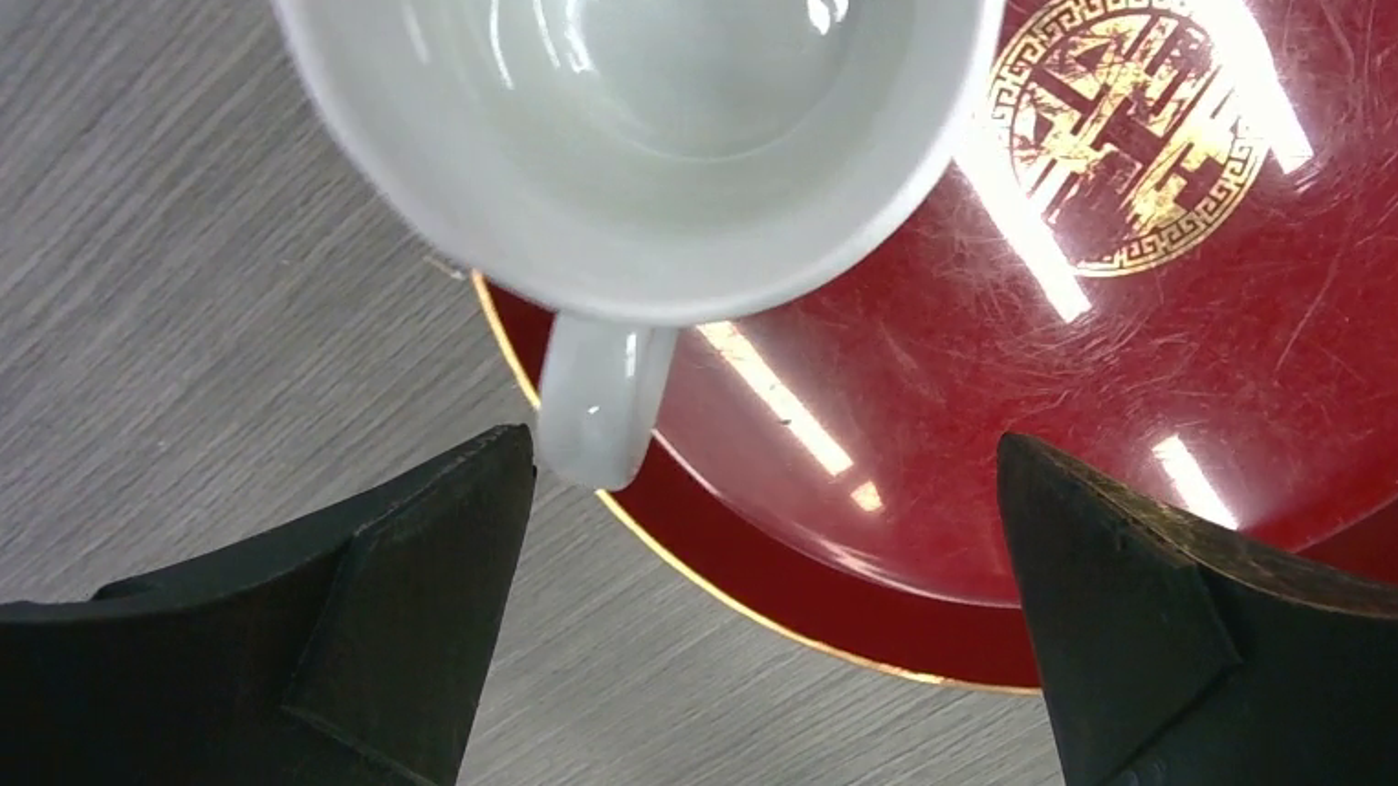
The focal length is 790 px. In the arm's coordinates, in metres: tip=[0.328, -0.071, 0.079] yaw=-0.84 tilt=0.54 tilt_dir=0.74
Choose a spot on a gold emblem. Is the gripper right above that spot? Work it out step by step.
Gold emblem: pixel (1135, 145)
Going straight down, the gripper lands at: (768, 342)
Error right in the picture: about 0.087 m
Error up in the picture: about 0.051 m
Picture right, in the arm's axes = (cos(yaw), sin(yaw)) = (cos(-0.84), sin(-0.84)) = (0.667, -0.745)
Picture up, in the arm's axes = (-sin(yaw), cos(yaw)) = (0.745, 0.667)
Move = error right * picture right + error up * picture up = 0.087 * (0.667, -0.745) + 0.051 * (0.745, 0.667) = (0.096, -0.031) m
Target = tip + move = (0.328, -0.071) + (0.096, -0.031) = (0.424, -0.102) m
Length of the move = sqrt(0.096^2 + (-0.031)^2) = 0.101 m
Lined up (within 0.02 m)? 0.101 >= 0.02, so no
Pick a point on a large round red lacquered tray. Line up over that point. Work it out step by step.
Large round red lacquered tray: pixel (1212, 281)
Going straight down, the gripper lands at: (768, 342)
Error right in the picture: about 0.113 m
Error up in the picture: about 0.017 m
Picture right, in the arm's axes = (cos(yaw), sin(yaw)) = (cos(-0.84), sin(-0.84)) = (0.667, -0.745)
Picture up, in the arm's axes = (-sin(yaw), cos(yaw)) = (0.745, 0.667)
Move = error right * picture right + error up * picture up = 0.113 * (0.667, -0.745) + 0.017 * (0.745, 0.667) = (0.088, -0.073) m
Target = tip + move = (0.328, -0.071) + (0.088, -0.073) = (0.416, -0.144) m
Length of the move = sqrt(0.088^2 + (-0.073)^2) = 0.114 m
Lined up already (within 0.02 m)? 0.114 >= 0.02, so no
